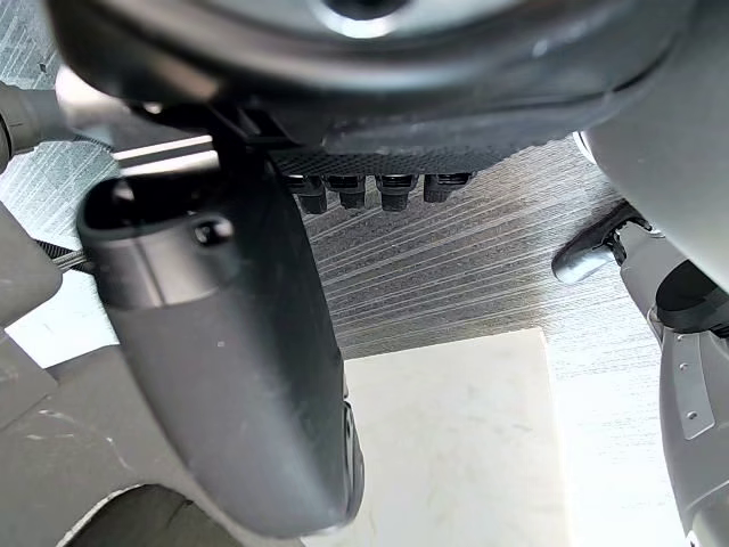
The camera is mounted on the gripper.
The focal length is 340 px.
Operator: Depth-wise, pixel [473, 494] or pixel [337, 429]: which comes first?
Robot: Pixel [337, 429].
Operator: What's the depth to pixel [591, 383]?
Robot: 32.5in.
Operator: Next: pixel [216, 226] or pixel [403, 402], which is closer to the camera?
Robot: Pixel [216, 226].
Operator: Tell me the distance between the camera and pixel [554, 109].
Robot: 2.1in.
Operator: What's the distance from my viewpoint to pixel [534, 181]?
Robot: 23.5in.
Operator: Distance, pixel [216, 226] to pixel [591, 383]?
Robot: 39.0in.
Operator: Tell me how far it is between pixel [473, 494] and pixel [554, 109].
Robot: 22.6in.
